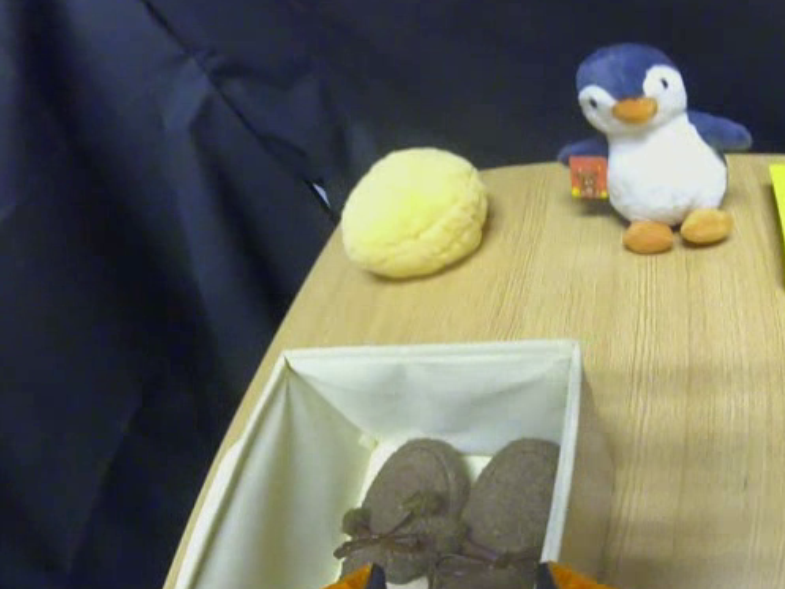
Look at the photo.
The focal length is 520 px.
**After a left-right flip of the image, is the plush penguin at pixel x=649, y=152 to the right or left of the yellow fluffy ball at pixel x=414, y=215?
a: right
b: left**
b: left

**Going straight to the yellow fluffy ball at pixel x=414, y=215 from the plush penguin at pixel x=649, y=152, does the wrist move toward the image's left or right side?
a: left
b: right**
a: left

**Of the two upright gridlines in a rule-of-thirds overlay, which one, left or right, is closer to the cream fabric storage box at pixel x=256, y=487?
a: left
b: right**
a: left

